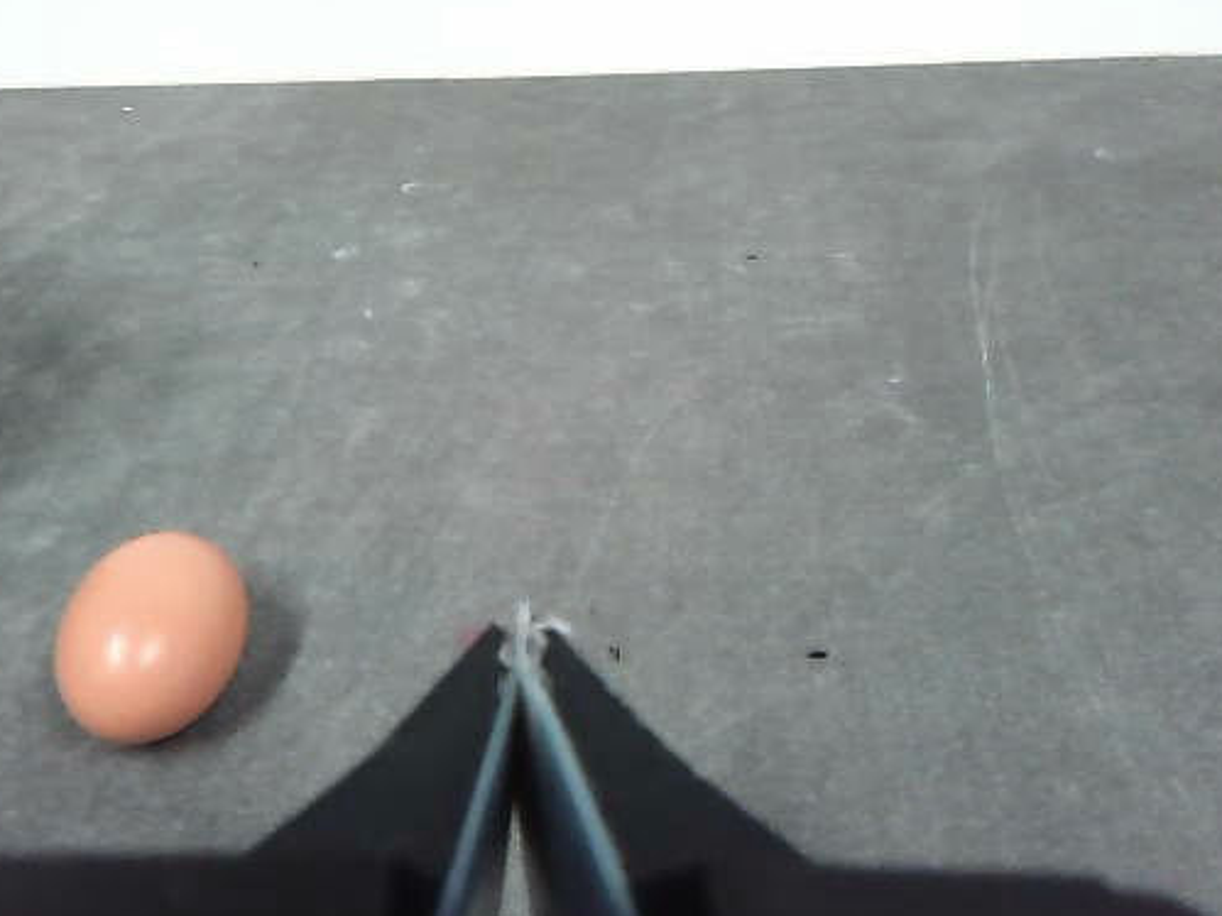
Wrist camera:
> Does a 0.03 metres opening suffice to grasp the egg @ (150, 638) across its width?
No
